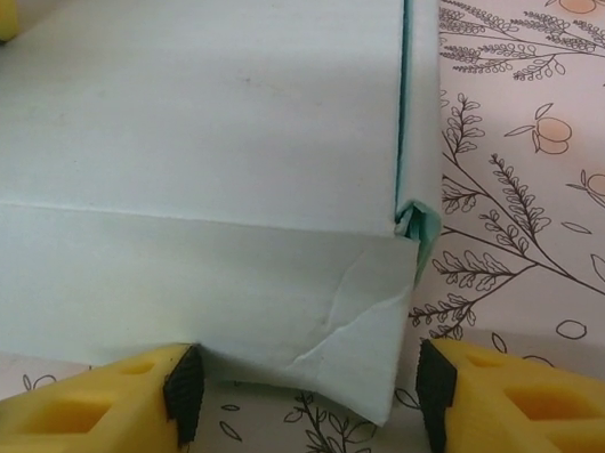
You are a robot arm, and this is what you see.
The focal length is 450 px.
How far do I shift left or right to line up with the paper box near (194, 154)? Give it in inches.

0.8 left

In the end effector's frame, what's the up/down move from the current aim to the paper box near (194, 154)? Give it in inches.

1.7 up

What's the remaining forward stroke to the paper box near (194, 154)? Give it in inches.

0.3

